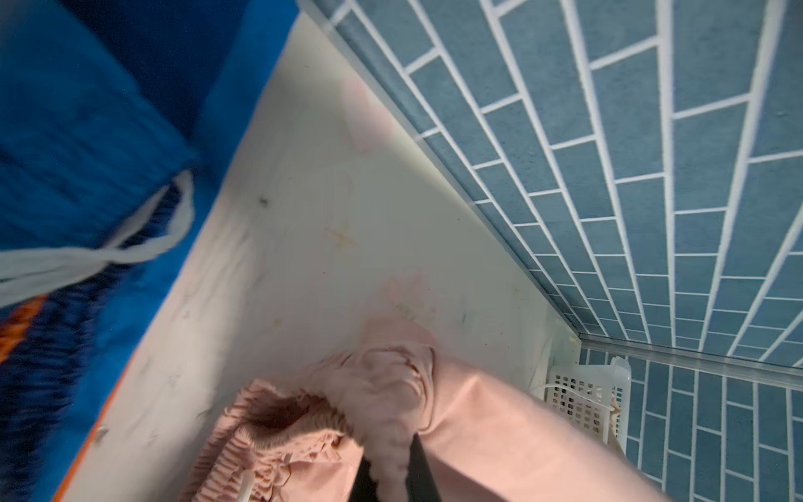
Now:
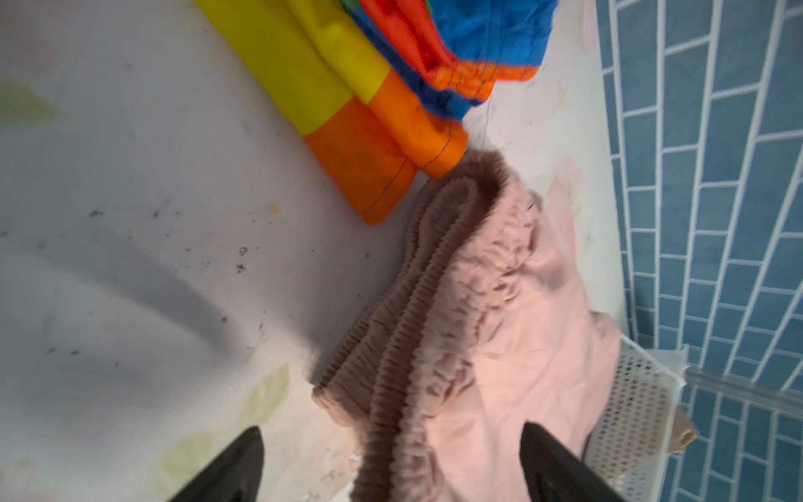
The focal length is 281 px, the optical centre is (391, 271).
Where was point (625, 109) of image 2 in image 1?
[470, 165]
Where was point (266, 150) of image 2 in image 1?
out of view
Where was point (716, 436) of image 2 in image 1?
[672, 409]
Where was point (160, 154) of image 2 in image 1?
out of view
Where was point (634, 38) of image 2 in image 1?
[440, 102]
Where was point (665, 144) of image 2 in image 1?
[526, 190]
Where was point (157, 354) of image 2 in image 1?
out of view
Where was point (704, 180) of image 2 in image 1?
[579, 216]
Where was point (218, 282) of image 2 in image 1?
out of view
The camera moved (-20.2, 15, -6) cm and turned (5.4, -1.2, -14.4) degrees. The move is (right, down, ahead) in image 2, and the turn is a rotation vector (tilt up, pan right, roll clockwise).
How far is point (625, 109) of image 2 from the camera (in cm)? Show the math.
Same point in image 1: (470, 165)
Lens distortion: small, but non-square pixels can throw off triangulation
Depth by eye ≈ 38.3 cm
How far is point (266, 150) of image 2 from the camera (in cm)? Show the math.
Same point in image 1: out of view, so can't triangulate
Depth by eye ≈ 11.1 cm
